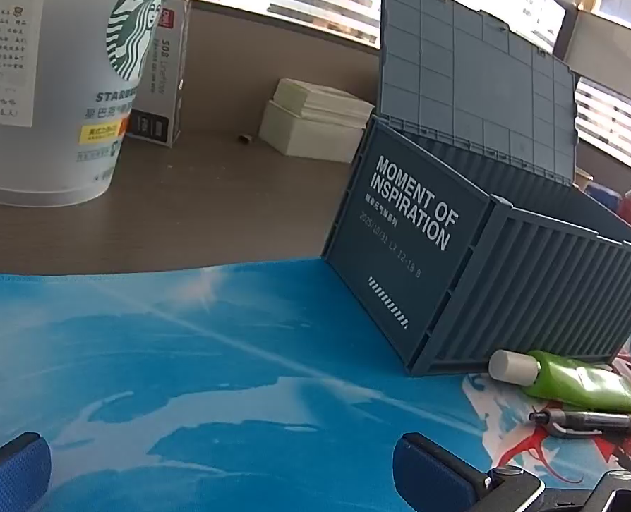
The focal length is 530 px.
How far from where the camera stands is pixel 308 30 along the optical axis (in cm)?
53.2

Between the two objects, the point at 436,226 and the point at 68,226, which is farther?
the point at 68,226

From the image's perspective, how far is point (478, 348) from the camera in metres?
0.26

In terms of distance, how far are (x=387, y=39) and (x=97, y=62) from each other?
0.17 meters

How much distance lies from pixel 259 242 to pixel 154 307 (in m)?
0.11

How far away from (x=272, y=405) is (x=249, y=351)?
32 mm

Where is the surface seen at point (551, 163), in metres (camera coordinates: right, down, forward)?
(0.187, -0.075, 0.381)

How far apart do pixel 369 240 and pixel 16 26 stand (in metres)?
0.22

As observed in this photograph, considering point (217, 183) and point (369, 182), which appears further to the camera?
point (217, 183)

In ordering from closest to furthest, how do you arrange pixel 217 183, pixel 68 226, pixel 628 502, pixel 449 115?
pixel 628 502
pixel 68 226
pixel 449 115
pixel 217 183

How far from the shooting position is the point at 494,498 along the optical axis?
0.279 feet

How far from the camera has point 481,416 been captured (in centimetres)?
24.1

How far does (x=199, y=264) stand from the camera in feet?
0.92

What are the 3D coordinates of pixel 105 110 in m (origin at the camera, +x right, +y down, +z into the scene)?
(-0.117, -0.086, 0.277)

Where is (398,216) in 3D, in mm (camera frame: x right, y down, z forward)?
(43, -20, 270)

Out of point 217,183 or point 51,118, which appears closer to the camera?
point 51,118

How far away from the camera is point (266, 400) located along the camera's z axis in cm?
20.1

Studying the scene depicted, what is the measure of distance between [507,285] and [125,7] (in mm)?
240

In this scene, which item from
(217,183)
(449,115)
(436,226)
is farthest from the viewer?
(217,183)

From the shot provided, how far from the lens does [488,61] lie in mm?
340

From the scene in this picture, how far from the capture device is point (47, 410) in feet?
0.51

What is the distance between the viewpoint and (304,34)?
0.53 meters

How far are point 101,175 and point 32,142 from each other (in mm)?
57
